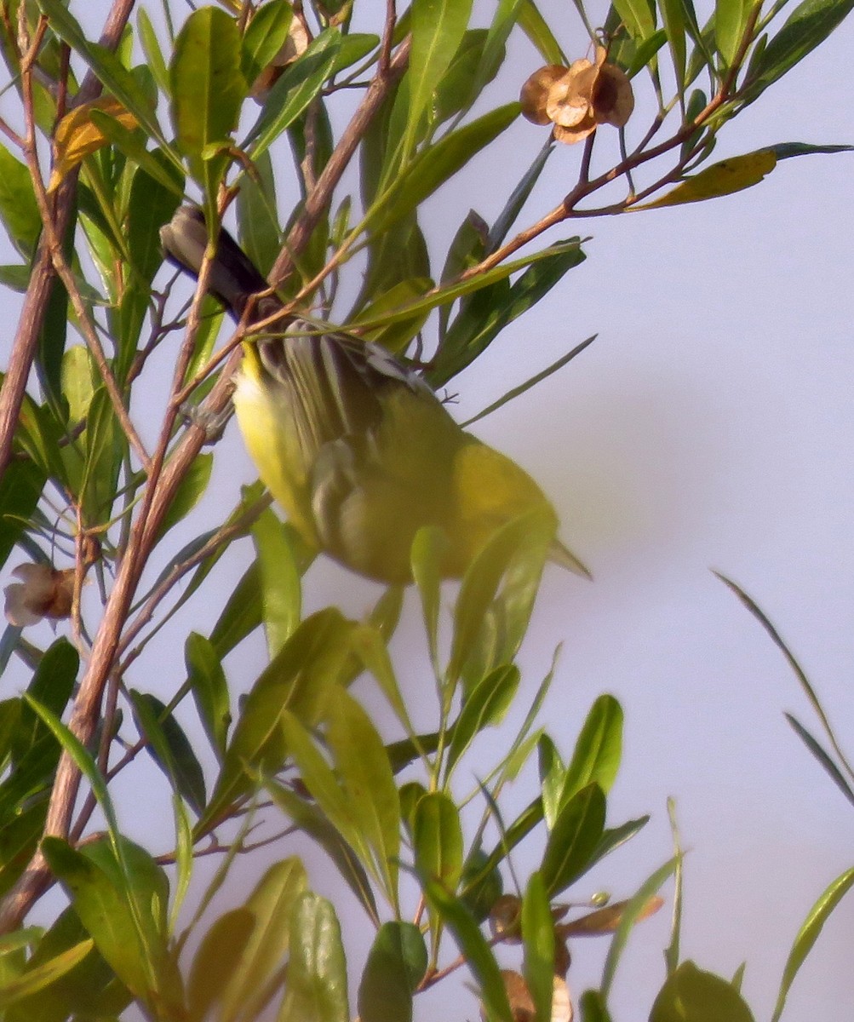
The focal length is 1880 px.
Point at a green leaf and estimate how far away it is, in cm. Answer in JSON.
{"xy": [275, 702], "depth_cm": 36.7}
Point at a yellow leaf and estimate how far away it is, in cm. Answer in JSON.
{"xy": [719, 179], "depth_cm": 39.0}
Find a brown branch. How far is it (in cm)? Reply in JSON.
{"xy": [338, 163], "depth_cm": 43.1}
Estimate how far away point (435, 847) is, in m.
0.341
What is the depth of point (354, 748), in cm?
33.9
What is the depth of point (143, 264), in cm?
44.2
